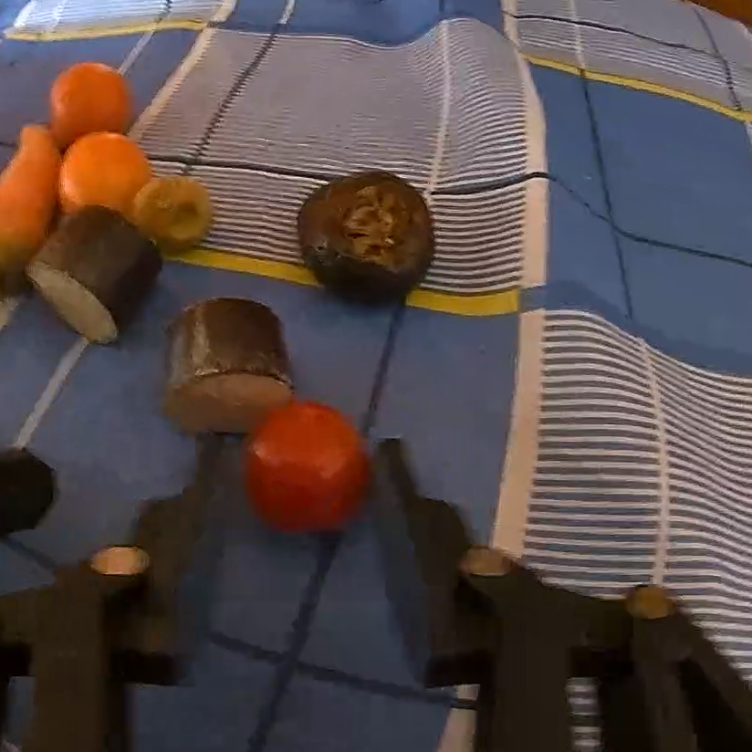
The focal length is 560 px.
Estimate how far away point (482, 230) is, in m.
0.177
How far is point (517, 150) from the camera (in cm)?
18.4
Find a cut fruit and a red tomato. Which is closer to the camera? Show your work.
Cut fruit: at (172, 209), depth: about 17.7 cm
Red tomato: at (304, 452), depth: about 11.2 cm
Depths: 11.2 < 17.7
Closer to the camera: red tomato
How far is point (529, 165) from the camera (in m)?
0.176
